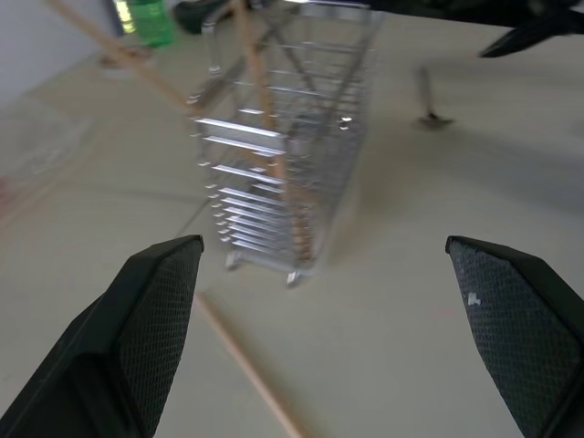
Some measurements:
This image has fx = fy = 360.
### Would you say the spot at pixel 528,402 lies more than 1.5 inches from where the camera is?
Yep.

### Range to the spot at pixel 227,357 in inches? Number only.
10.2

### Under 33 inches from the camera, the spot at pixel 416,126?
Yep.

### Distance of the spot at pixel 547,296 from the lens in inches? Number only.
2.6

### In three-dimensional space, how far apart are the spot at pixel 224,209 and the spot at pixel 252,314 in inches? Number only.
3.3

